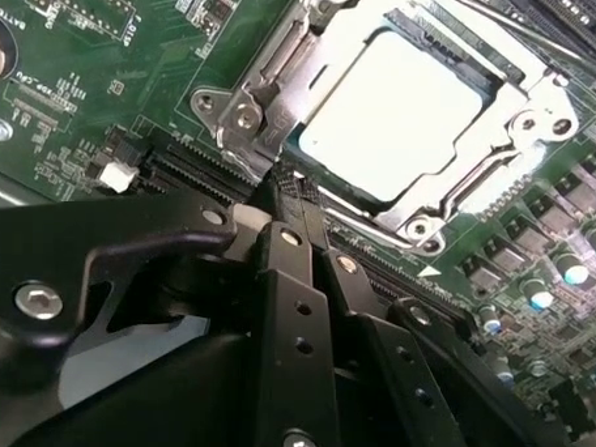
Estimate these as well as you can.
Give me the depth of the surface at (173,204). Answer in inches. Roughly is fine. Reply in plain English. The depth of the surface at (173,204) is 4 in.
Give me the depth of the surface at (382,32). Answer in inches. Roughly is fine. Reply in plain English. The depth of the surface at (382,32) is 6 in.
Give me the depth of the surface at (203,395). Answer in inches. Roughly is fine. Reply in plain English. The depth of the surface at (203,395) is 3 in.
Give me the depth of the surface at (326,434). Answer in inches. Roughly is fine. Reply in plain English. The depth of the surface at (326,434) is 3 in.
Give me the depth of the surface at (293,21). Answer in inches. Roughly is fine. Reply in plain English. The depth of the surface at (293,21) is 6 in.
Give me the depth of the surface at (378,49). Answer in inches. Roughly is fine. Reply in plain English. The depth of the surface at (378,49) is 6 in.
